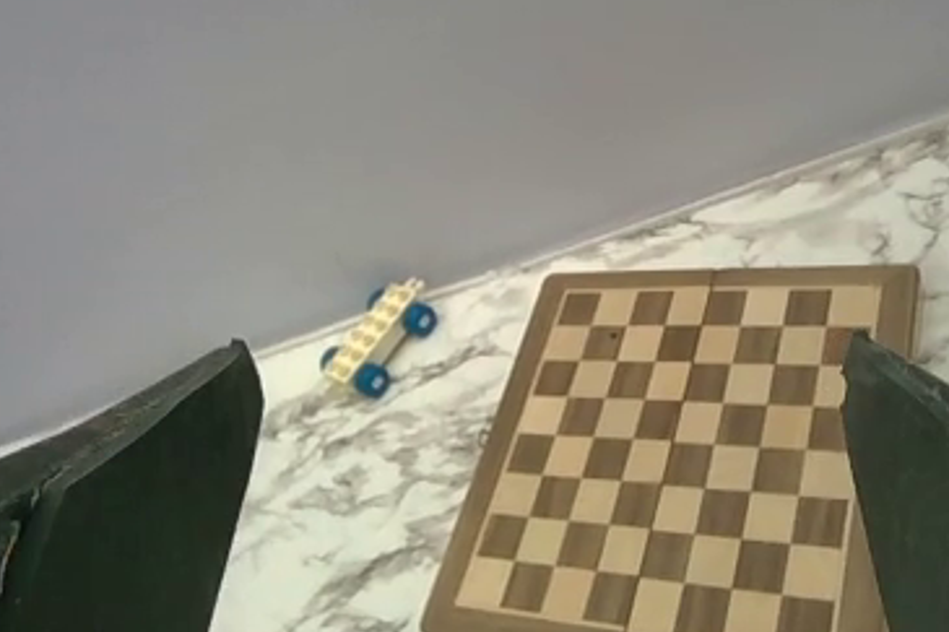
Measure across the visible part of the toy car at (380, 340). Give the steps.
Real span ≈ 10.2 cm
Endpoints: (343, 386), (422, 290)
Span in the image = √((422 - 343)² + (386 - 290)²) = 124 px
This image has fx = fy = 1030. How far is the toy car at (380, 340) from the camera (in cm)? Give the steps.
Distance = focal length × real span / span in the image = 1030 × 10.2 / 124 = 84.7 cm
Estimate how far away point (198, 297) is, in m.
0.884
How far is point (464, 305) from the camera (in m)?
0.864
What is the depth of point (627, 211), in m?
0.851
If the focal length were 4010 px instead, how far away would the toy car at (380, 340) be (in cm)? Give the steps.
Distance = focal length × real span / span in the image = 4010 × 10.2 / 124 = 329.9 cm
